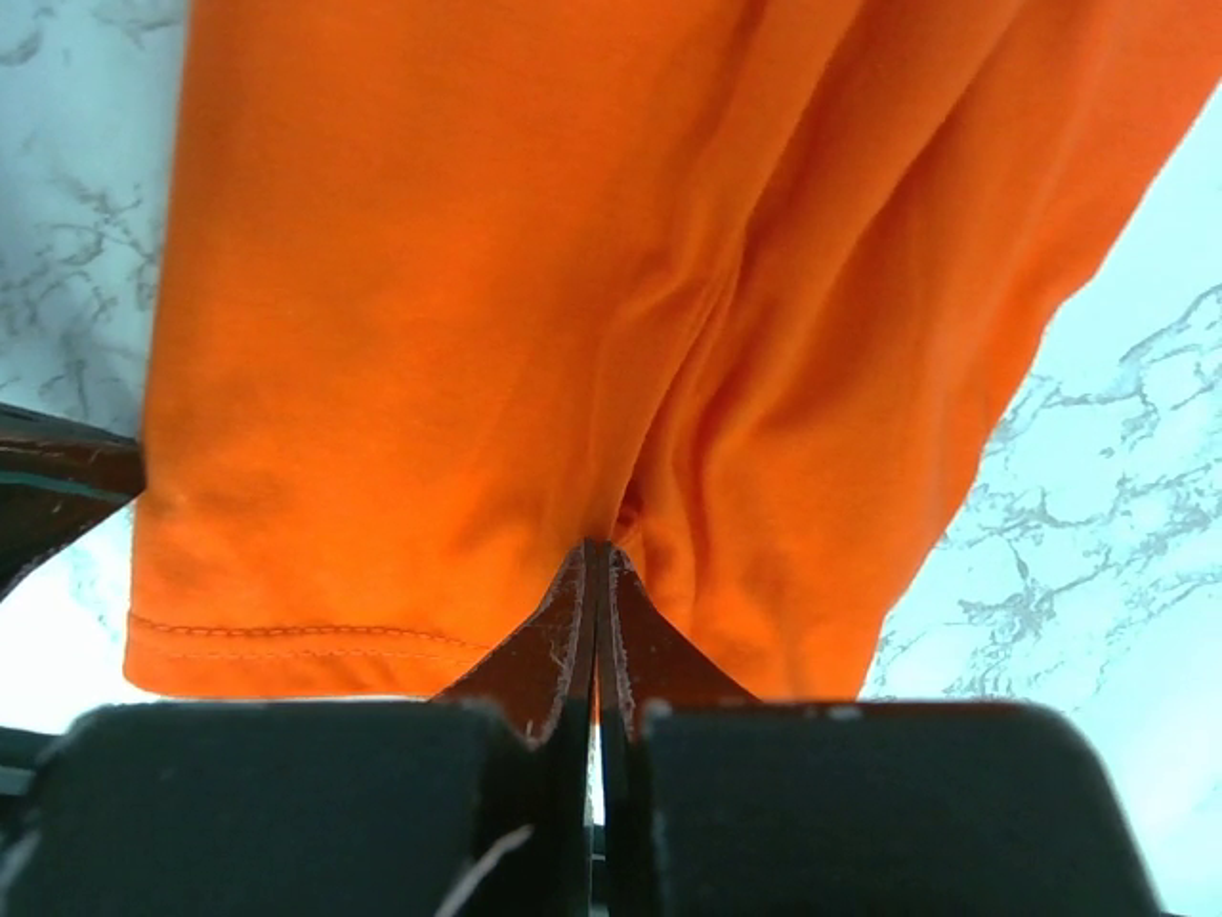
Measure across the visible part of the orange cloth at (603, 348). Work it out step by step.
Real size ≈ 19.1 cm
Opposite edges: (153, 348), (1033, 348)
Size in pixels = 1033 − 153 = 880 px
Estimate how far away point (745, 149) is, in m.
0.135
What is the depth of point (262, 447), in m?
0.156
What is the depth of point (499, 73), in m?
0.132
